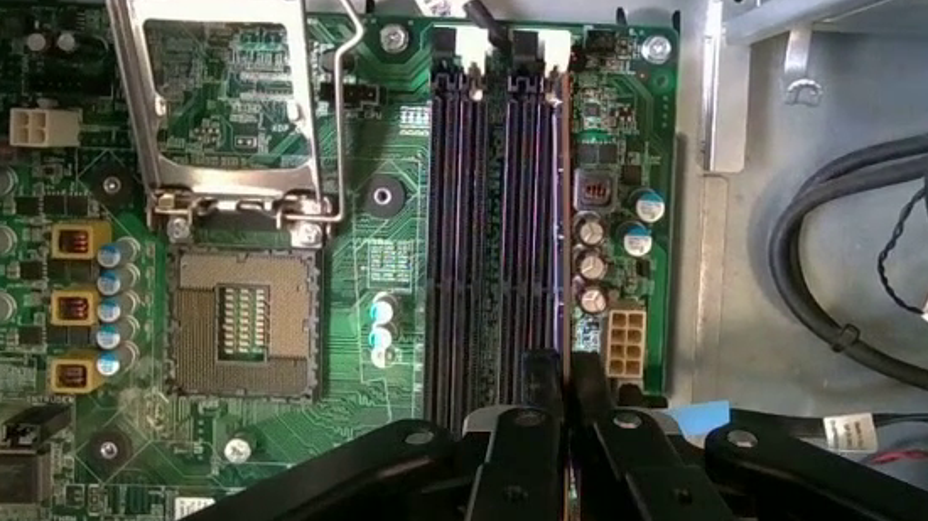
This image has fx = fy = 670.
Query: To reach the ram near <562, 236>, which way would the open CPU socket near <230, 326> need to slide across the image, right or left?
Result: right
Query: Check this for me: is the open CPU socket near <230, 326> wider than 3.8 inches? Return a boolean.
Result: false
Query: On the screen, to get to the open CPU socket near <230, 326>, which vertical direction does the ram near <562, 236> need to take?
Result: down
